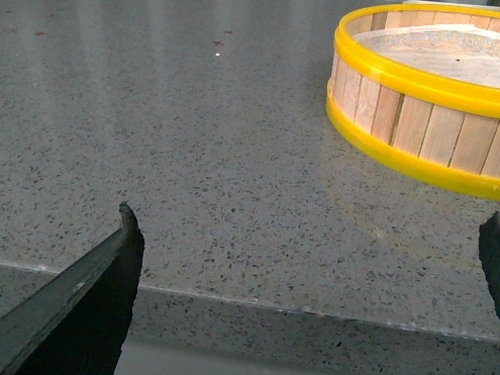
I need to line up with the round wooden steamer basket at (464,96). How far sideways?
Right by 0.094 metres
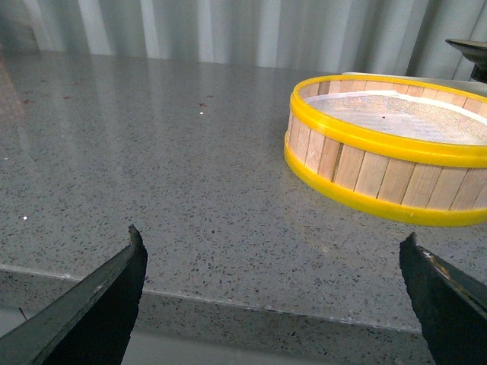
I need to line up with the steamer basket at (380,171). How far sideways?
Right by 0.094 metres
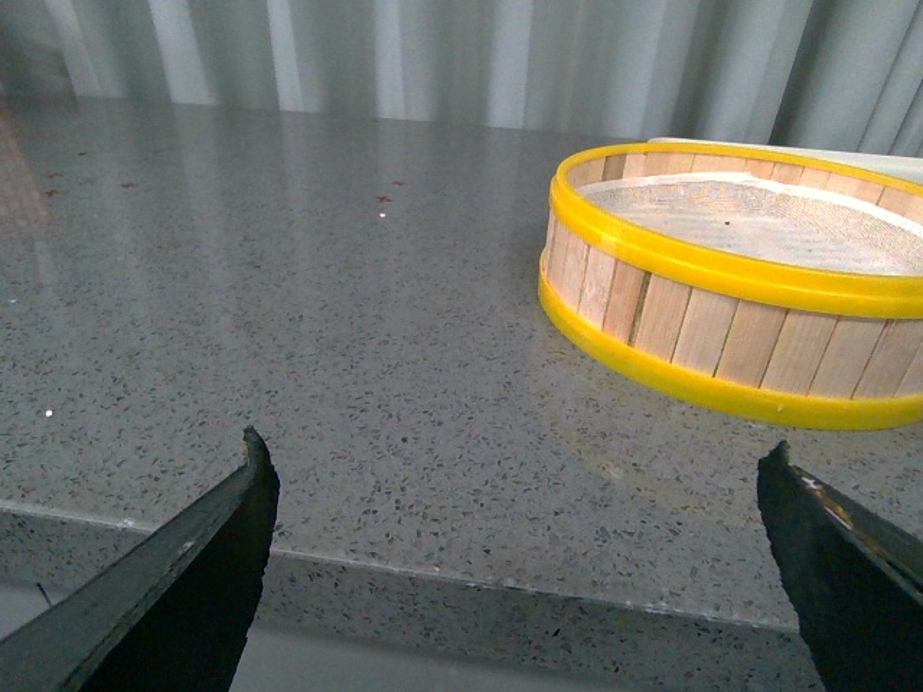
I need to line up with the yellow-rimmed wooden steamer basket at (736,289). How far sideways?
Right by 0.094 metres
